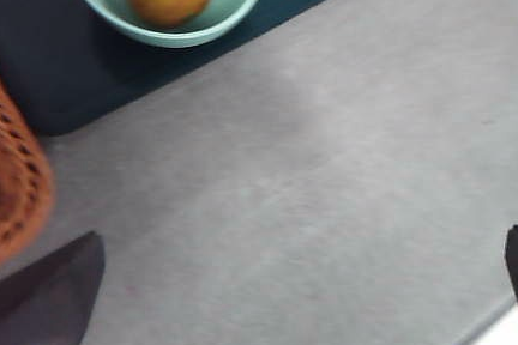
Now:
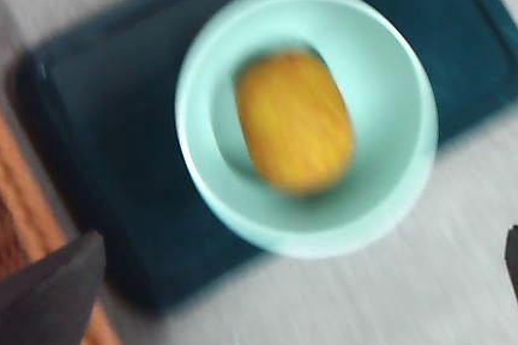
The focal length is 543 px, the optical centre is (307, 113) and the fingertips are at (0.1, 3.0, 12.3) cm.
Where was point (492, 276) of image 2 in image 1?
[327, 106]
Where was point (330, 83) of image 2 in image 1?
out of view
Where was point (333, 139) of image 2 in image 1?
out of view
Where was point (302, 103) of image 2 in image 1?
out of view
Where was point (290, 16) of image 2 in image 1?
out of view
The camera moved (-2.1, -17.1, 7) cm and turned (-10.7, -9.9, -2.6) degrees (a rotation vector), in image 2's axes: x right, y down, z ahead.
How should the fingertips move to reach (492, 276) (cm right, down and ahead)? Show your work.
In image 1: (327, 106)
Lens distortion: small
Corrected for the turn = (327, 106) rotated by (10.7, 9.9, 2.6) degrees = (427, 5)
Disparity in y = 5 - 276 = -271 px
Pixels from centre = 5 - 113 = -108 px
Depth = (focal length · move down - pixels from centre · move ahead) / disparity = (543 · (-17.1) - (-108) · 7) / (-271) = (-9285.3 - (-756)) / (-271) = -8529.3 / (-271) = 31.5 cm
Right of the camera = (x - centre x) · depth / focal length = (492 - 307) · 31.5 / 543 = 10.7 cm
Down from the camera = (y - centre y) · depth / focal length = (276 - 113) · 31.5 / 543 = 9.5 cm
From the fingertips = (right, down, depth) - fingertips = (10.7, 9.5, 31.5) - (0.1, 3.0, 12.3) = (10.6, 6.5, 19.2) cm
Between the fingers? no
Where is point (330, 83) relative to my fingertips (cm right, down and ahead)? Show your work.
In image 1: out of view, so can't triangulate
Depth by eye ≈ 28.2 cm
Right of the camera = (x - centre x) · depth / focal length = (330 - 307) · 28.2 / 543 = 1.2 cm
Down from the camera = (y - centre y) · depth / focal length = (83 - 113) · 28.2 / 543 = -1.6 cm
From the fingertips = (right, down, depth) - fingertips = (1.2, -1.6, 28.2) - (0.1, 3.0, 12.3) = (1.1, -4.6, 15.9) cm
Between the fingers? no
